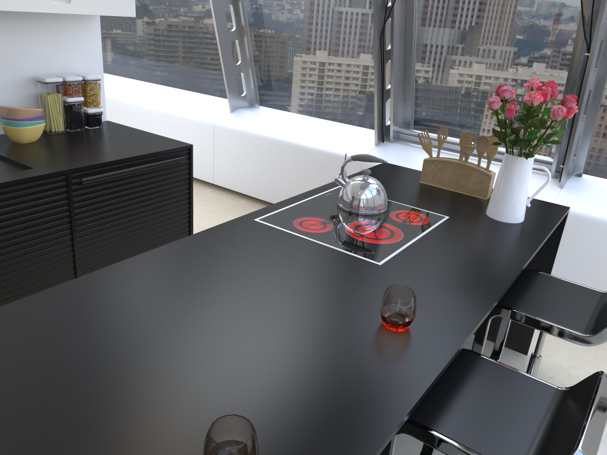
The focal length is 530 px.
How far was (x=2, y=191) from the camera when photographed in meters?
2.26

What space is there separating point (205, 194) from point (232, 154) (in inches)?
17.8

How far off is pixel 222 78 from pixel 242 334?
4.23 metres

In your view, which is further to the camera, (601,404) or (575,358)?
(575,358)

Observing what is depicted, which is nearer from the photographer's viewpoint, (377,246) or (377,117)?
(377,246)

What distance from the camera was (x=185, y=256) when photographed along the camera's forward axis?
173 centimetres

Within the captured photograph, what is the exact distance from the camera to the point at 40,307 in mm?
1384

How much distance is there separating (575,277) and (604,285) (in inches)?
6.3

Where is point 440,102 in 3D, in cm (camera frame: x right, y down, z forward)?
(102, -93, 392)

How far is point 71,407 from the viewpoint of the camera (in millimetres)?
1060

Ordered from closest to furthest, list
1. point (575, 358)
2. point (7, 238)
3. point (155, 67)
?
point (7, 238)
point (575, 358)
point (155, 67)

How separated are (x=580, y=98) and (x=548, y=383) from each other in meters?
2.20

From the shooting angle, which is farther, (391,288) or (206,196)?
(206,196)

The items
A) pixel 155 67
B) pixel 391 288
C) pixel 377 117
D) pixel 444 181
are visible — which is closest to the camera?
pixel 391 288

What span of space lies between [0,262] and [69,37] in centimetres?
151

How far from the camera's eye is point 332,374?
1223 millimetres

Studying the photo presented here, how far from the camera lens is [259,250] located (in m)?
1.81

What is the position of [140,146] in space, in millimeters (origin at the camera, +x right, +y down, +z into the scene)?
(-916, -454, 2949)

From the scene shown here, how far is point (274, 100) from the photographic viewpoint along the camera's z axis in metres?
4.89

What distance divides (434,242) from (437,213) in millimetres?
328

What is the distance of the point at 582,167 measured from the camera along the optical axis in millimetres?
3526

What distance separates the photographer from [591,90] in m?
3.22

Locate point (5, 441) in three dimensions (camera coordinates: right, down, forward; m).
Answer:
(-0.55, 0.39, 0.97)
